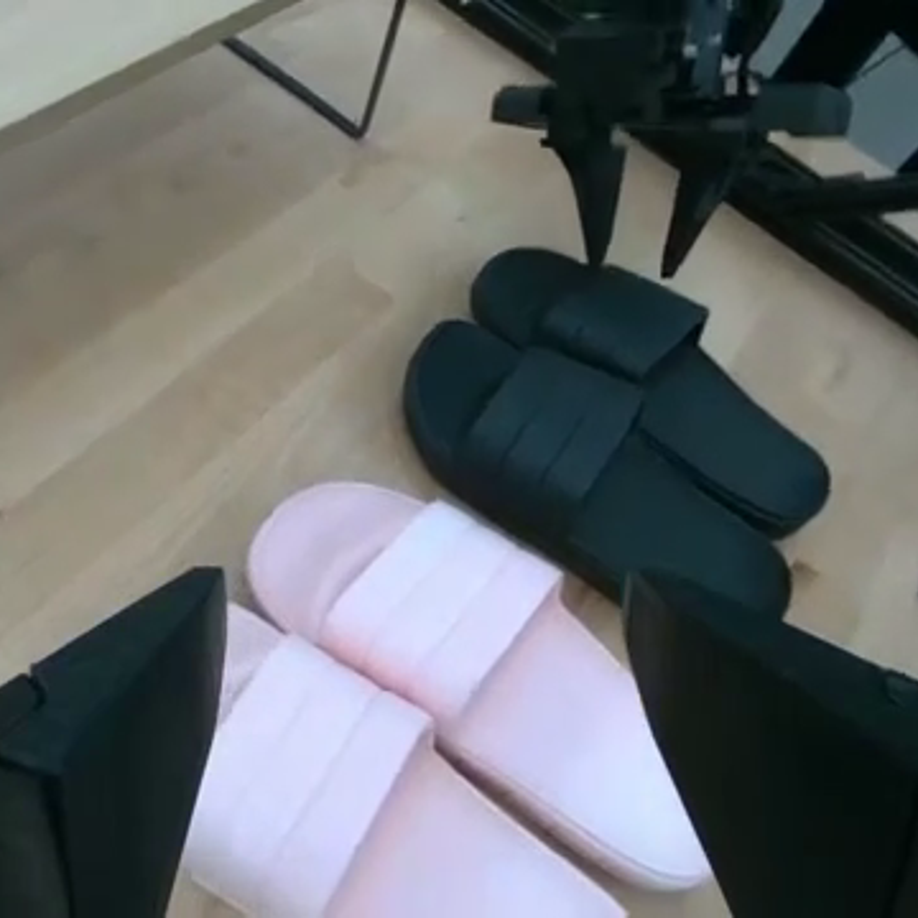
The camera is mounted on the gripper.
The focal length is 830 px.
Viewed from the camera, which direction does the pink slides at [432, 666] move if it trades places with the black slides at [610, 434]: right or left? right
Suppose the picture is mirrored left-to-right. Is the pink slides at [432, 666] then to the left or right of the black slides at [610, 434]? right
